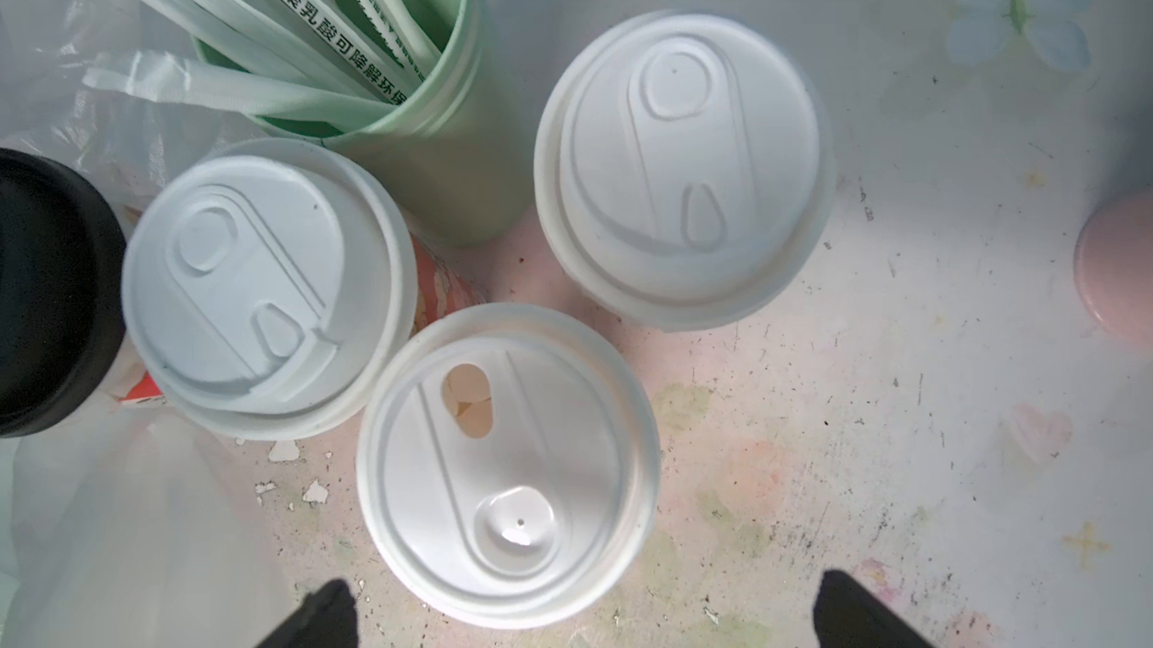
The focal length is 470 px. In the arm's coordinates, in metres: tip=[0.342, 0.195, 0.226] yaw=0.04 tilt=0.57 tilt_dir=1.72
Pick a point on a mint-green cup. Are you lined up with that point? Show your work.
Mint-green cup: at (443, 150)
Where the gripper would land: (585, 543)
Offset right in the picture: about -0.063 m
Offset up in the picture: about 0.129 m
Picture right, in the arm's axes = (cos(yaw), sin(yaw)) = (cos(0.04), sin(0.04)) = (0.999, 0.040)
Picture up, in the arm's axes = (-sin(yaw), cos(yaw)) = (-0.040, 0.999)
Move = offset right * picture right + offset up * picture up = -0.063 * (0.999, 0.040) + 0.129 * (-0.040, 0.999) = (-0.068, 0.126) m
New position = tip + move = (0.342, 0.195) + (-0.068, 0.126) = (0.274, 0.321) m
Length of the move = sqrt((-0.068)^2 + 0.126^2) = 0.143 m
Lined up (within 0.02 m)? 0.143 >= 0.02, so no
